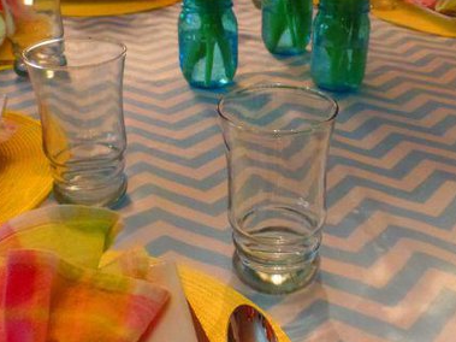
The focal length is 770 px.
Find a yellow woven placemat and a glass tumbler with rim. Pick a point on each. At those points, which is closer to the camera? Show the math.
Yellow woven placemat: pixel (214, 326), depth ≈ 56.9 cm
Glass tumbler with rim: pixel (276, 181), depth ≈ 62.7 cm
Comparison: 56.9 < 62.7
Answer: yellow woven placemat
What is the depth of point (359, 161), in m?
0.77
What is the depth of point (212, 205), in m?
0.71
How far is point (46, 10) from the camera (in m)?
0.95
